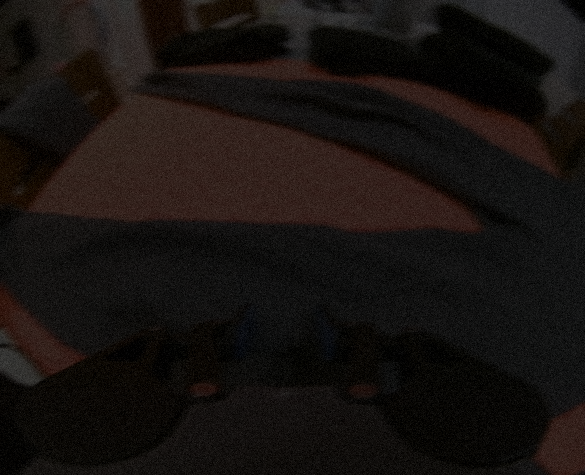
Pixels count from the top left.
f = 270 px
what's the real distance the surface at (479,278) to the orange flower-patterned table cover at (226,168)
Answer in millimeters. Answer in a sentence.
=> That's roughly 258 mm.
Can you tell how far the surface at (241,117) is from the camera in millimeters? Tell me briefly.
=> Maybe 328 mm.
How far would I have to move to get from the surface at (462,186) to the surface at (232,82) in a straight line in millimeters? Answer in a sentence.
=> I get 353 mm.
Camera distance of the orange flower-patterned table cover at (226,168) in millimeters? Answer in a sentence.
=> I'd estimate 269 mm.
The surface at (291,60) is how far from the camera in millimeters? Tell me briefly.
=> Estimated at 451 mm.
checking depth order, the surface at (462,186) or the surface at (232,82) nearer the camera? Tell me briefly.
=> Should be the surface at (462,186).
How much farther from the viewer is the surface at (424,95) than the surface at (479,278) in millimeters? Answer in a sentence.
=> Depth difference is 193 mm.
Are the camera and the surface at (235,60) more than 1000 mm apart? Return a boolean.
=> false
